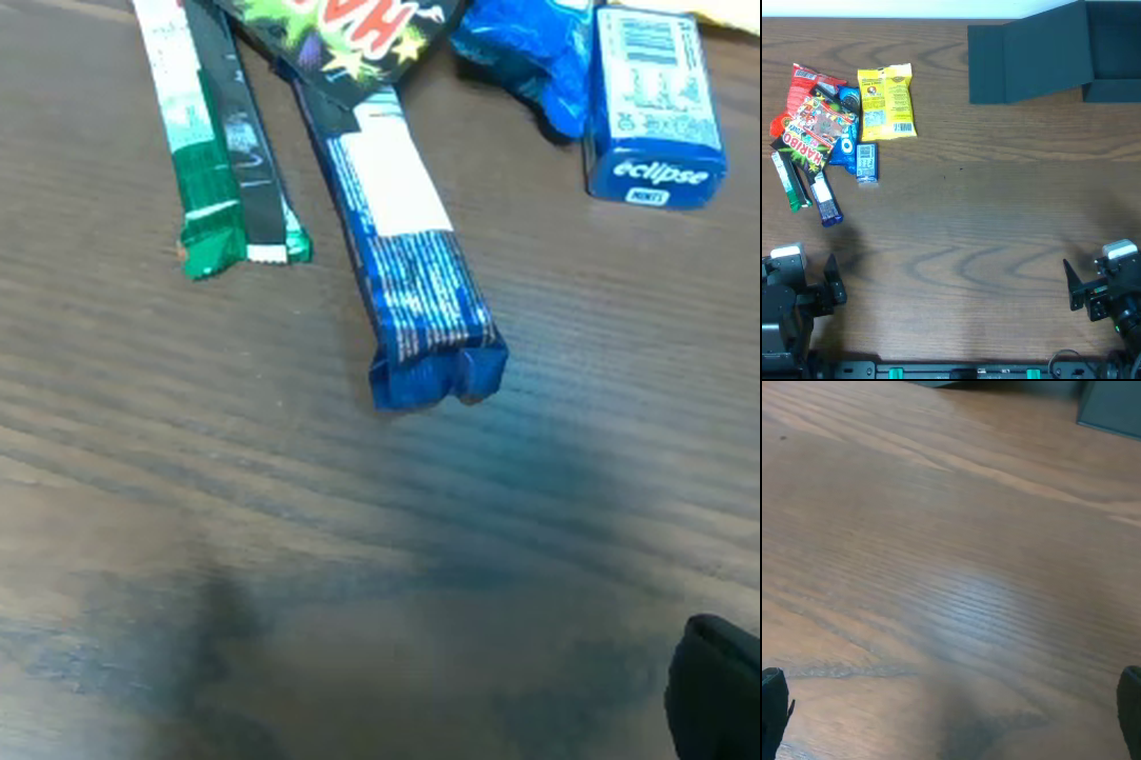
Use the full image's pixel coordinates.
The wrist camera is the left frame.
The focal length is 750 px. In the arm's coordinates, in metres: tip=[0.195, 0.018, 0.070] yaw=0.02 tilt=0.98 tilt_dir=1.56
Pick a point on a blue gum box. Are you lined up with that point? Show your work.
Blue gum box: at (656, 110)
Spot straight below the gripper: (297, 721)
Offset right in the picture ≈ 0.109 m
Offset up in the picture ≈ 0.178 m
Picture right, in the arm's axes = (cos(yaw), sin(yaw)) = (cos(0.02), sin(0.02)) = (1.000, 0.020)
Picture up, in the arm's axes = (-sin(yaw), cos(yaw)) = (-0.020, 1.000)
Move = offset right · picture right + offset up · picture up = 0.109 · (1.000, 0.020) + 0.178 · (-0.020, 1.000) = (0.105, 0.180) m
Target = tip + move = (0.195, 0.018) + (0.105, 0.180) = (0.300, 0.198) m
Length of the move = √(0.105² + 0.180²) = 0.208 m
Lined up (within 0.02 m)? 0.208 ≥ 0.02, so no
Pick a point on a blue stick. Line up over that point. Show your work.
Blue stick: at (404, 250)
Spot straight below the gripper: (297, 721)
Offset right in the picture ≈ 0.025 m
Offset up in the picture ≈ 0.118 m
Picture right, in the arm's axes = (cos(yaw), sin(yaw)) = (cos(0.02), sin(0.02)) = (1.000, 0.020)
Picture up, in the arm's axes = (-sin(yaw), cos(yaw)) = (-0.020, 1.000)
Move = offset right · picture right + offset up · picture up = 0.025 · (1.000, 0.020) + 0.118 · (-0.020, 1.000) = (0.023, 0.118) m
Target = tip + move = (0.195, 0.018) + (0.023, 0.118) = (0.218, 0.136) m
Length of the move = √(0.023² + 0.118²) = 0.120 m
Lined up to begin with (within 0.02 m)? 0.120 ≥ 0.02, so no
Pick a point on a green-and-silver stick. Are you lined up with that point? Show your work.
Green-and-silver stick: at (195, 147)
Spot straight below the gripper: (297, 721)
Offset right in the picture ≈ -0.036 m
Offset up in the picture ≈ 0.156 m
Picture right, in the arm's axes = (cos(yaw), sin(yaw)) = (cos(0.02), sin(0.02)) = (1.000, 0.020)
Picture up, in the arm's axes = (-sin(yaw), cos(yaw)) = (-0.020, 1.000)
Move = offset right · picture right + offset up · picture up = -0.036 · (1.000, 0.020) + 0.156 · (-0.020, 1.000) = (-0.039, 0.155) m
Target = tip + move = (0.195, 0.018) + (-0.039, 0.155) = (0.156, 0.173) m
Length of the move = √((-0.039)² + 0.155²) = 0.160 m
Lined up (within 0.02 m)? 0.160 ≥ 0.02, so no
